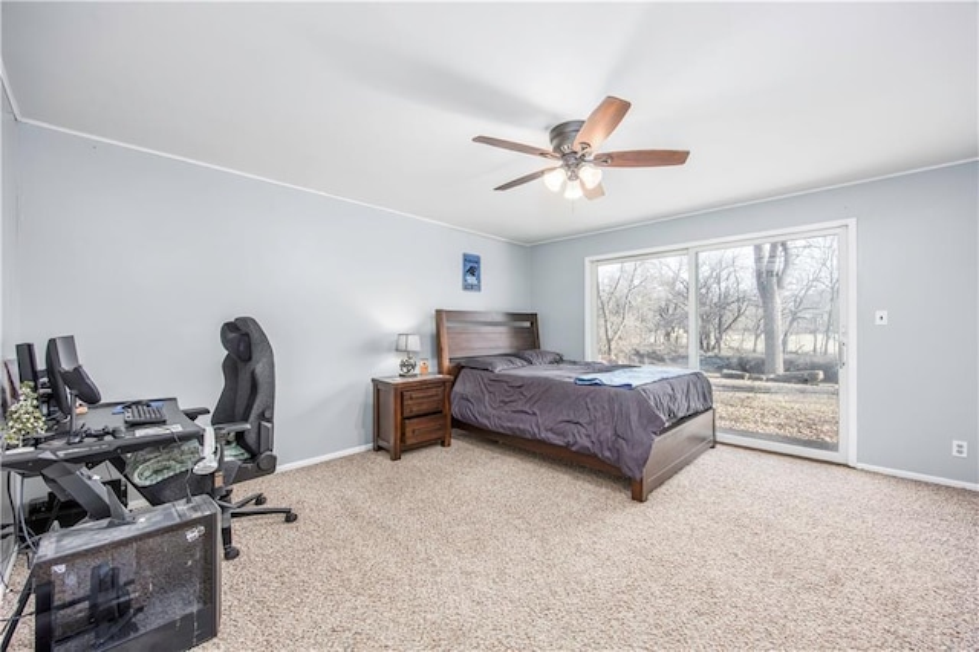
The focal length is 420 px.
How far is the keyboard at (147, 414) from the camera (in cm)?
205.5
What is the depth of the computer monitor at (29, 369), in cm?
196.5
